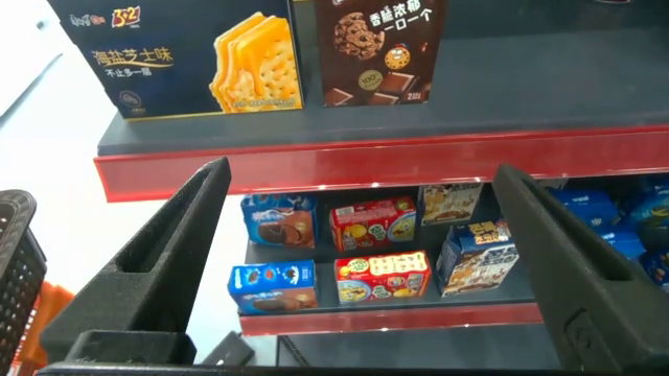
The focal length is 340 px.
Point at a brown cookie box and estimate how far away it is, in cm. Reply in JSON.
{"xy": [379, 34], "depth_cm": 23.1}
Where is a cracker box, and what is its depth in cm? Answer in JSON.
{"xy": [387, 276], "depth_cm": 50.6}
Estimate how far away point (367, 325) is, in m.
0.565
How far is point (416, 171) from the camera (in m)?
0.274
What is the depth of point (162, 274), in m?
0.080
